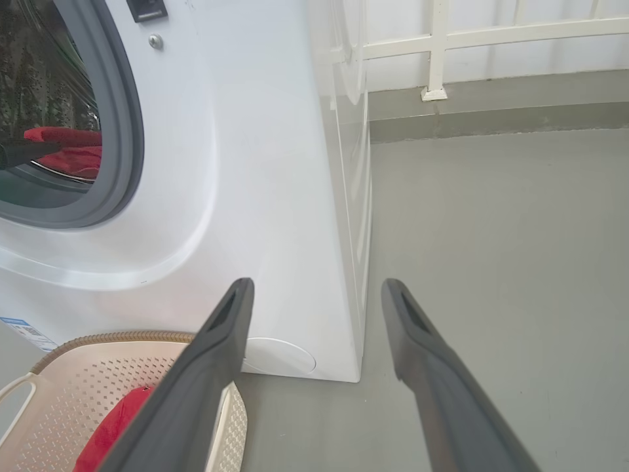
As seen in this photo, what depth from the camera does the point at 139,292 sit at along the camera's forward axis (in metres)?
0.34

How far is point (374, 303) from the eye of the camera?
508 millimetres

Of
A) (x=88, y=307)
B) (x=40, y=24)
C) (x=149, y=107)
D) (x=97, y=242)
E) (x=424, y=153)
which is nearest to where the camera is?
(x=149, y=107)

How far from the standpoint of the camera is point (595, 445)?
0.33 meters

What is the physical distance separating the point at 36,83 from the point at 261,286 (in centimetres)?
48.1

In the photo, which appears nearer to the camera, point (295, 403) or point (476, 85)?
point (295, 403)

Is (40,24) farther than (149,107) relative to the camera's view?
Yes

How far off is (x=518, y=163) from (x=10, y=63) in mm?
934

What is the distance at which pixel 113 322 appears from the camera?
40.2cm

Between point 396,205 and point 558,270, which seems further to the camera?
point 396,205

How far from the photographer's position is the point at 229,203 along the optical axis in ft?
0.76

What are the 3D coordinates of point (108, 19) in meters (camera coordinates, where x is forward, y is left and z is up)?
(0.175, 0.119, 0.125)

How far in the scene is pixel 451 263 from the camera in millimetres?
546

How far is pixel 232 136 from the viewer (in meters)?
0.19

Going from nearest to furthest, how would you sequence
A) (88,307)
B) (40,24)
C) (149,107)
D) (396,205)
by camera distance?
1. (149,107)
2. (88,307)
3. (40,24)
4. (396,205)

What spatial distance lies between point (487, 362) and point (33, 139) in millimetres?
591

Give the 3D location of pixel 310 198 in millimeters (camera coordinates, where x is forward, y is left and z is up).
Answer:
(215, 3, 25)

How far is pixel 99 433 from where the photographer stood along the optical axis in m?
0.38

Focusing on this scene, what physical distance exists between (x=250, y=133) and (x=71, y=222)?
23.7 cm

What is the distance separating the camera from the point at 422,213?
0.65m

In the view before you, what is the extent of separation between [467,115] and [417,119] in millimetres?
120

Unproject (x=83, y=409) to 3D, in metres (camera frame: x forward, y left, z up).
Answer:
(0.418, 0.318, -0.238)

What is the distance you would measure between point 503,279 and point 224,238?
1.479 ft
